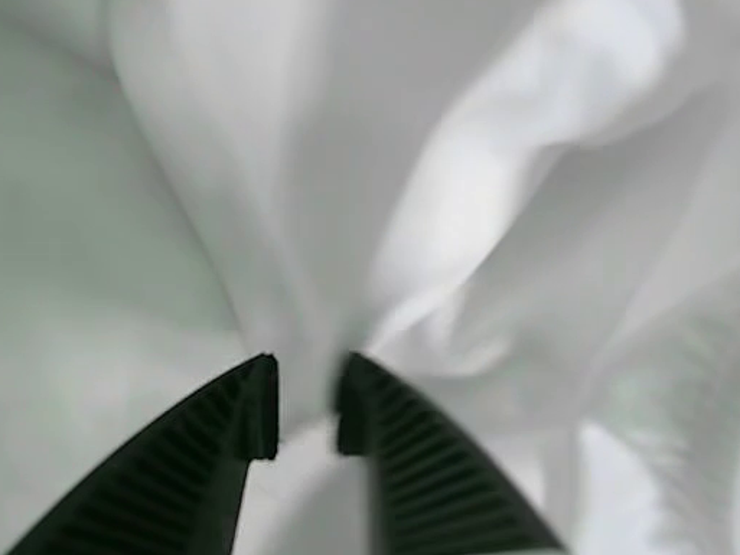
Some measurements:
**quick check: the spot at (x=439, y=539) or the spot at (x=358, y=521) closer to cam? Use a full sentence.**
Of the two, the spot at (x=439, y=539) and the spot at (x=358, y=521), the one nearest the camera is the spot at (x=439, y=539).

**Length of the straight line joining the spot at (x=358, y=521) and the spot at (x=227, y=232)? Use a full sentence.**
The segment joining the spot at (x=358, y=521) and the spot at (x=227, y=232) has a length of 72 millimetres.

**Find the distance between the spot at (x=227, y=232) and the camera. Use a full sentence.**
The camera depth at the spot at (x=227, y=232) is 138 millimetres.

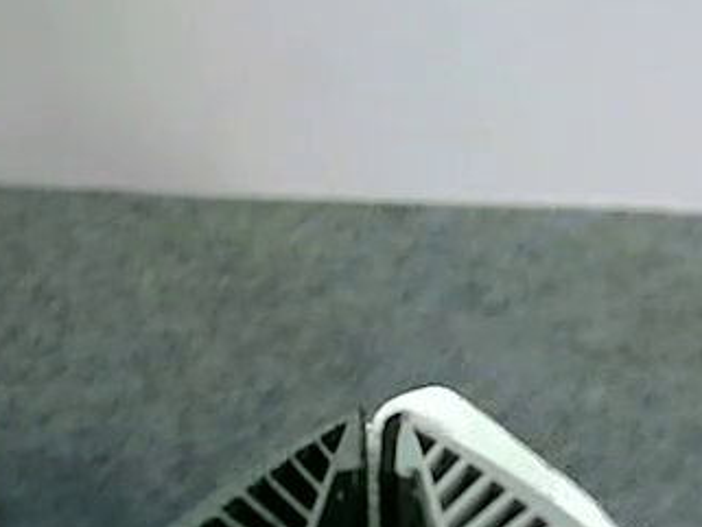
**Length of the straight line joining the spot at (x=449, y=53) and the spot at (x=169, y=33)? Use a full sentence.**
The segment joining the spot at (x=449, y=53) and the spot at (x=169, y=33) has a length of 121 millimetres.

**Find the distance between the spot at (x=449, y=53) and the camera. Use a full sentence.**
The camera depth at the spot at (x=449, y=53) is 430 millimetres.

